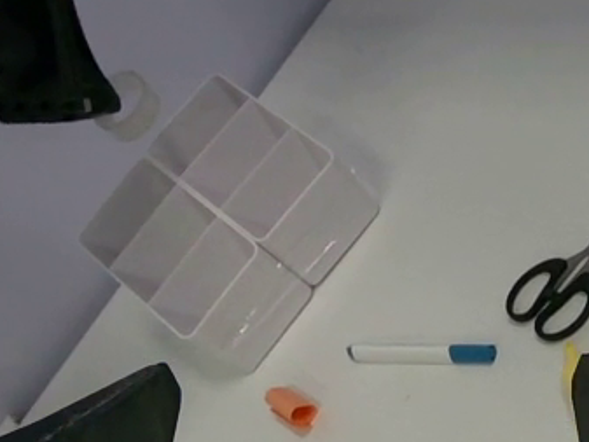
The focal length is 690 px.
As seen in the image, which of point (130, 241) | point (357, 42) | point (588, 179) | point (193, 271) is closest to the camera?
point (588, 179)

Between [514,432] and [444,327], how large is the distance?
3.96 inches

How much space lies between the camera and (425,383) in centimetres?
44.5

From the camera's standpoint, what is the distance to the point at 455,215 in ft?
1.710

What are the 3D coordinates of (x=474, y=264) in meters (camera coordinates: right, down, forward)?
(0.127, 0.031, 0.477)

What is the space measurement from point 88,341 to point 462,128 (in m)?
0.485

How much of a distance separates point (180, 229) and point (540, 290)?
1.032 feet

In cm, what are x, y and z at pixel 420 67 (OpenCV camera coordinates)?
(12.4, -15.0, 68.0)

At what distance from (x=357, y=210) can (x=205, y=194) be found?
5.30 inches

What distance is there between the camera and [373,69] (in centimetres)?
73.9

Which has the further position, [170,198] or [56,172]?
[56,172]

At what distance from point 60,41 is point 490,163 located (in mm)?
311

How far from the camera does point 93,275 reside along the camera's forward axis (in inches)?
33.34

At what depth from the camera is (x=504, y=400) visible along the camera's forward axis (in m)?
0.396

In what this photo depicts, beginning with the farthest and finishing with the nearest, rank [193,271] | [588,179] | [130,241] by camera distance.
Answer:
[130,241] > [193,271] > [588,179]

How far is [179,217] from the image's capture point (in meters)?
0.608

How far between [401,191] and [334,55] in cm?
28.9

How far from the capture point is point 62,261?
826 mm

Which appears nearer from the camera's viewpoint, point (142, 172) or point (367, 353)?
point (367, 353)

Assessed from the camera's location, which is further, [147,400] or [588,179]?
[588,179]

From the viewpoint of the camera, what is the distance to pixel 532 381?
15.40 inches

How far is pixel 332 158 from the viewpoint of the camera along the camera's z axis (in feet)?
1.806

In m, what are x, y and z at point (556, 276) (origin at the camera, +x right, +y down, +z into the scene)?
(0.166, 0.035, 0.420)
